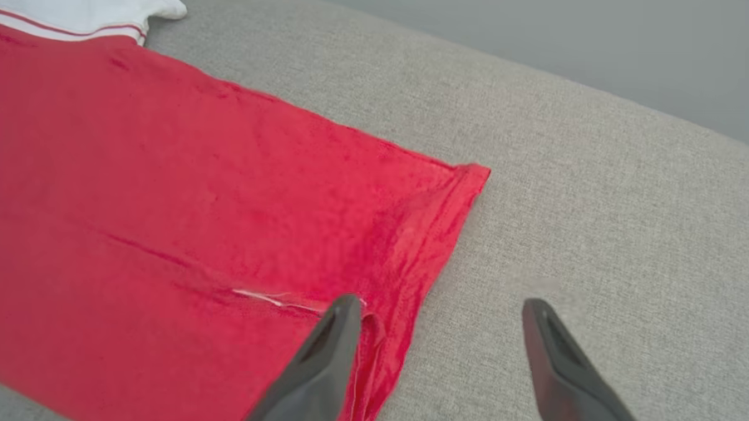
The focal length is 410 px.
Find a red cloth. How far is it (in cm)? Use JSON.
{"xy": [161, 193], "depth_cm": 25.1}
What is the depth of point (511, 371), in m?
0.23
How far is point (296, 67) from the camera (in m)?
0.32
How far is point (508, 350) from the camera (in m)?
0.23
